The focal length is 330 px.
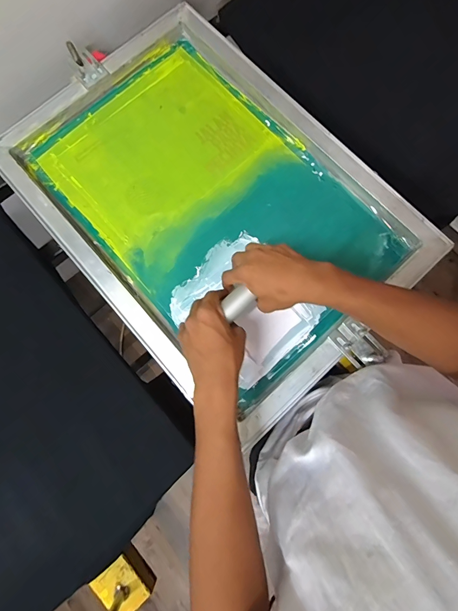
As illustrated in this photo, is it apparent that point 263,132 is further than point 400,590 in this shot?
Yes

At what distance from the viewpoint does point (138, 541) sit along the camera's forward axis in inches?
51.35

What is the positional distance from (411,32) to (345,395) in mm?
753

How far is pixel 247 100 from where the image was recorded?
581 mm

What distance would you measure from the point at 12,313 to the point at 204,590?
51.5 centimetres

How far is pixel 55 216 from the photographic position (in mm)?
543

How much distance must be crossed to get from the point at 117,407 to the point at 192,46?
69.4cm

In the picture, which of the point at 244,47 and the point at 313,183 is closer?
the point at 313,183

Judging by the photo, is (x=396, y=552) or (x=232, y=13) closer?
(x=396, y=552)

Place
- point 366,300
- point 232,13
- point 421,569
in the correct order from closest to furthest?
point 421,569 → point 366,300 → point 232,13

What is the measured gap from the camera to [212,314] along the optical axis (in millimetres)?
390

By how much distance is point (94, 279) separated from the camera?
1.725 ft

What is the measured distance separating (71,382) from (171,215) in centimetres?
34.0

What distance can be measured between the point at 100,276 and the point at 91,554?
406mm

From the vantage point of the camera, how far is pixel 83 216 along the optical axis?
567 millimetres

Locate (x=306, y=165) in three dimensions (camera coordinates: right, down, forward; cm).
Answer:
(13.7, -25.0, 56.1)

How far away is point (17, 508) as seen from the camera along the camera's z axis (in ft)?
1.719

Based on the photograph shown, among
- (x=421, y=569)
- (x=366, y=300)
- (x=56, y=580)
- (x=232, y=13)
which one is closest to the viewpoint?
(x=421, y=569)

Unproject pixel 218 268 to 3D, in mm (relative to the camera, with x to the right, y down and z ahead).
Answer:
(-16, -65, 543)

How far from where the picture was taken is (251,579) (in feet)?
1.014

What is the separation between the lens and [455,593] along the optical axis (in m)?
0.174

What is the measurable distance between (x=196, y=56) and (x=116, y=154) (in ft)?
0.830

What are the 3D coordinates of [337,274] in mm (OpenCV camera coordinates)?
(120, -36, 359)
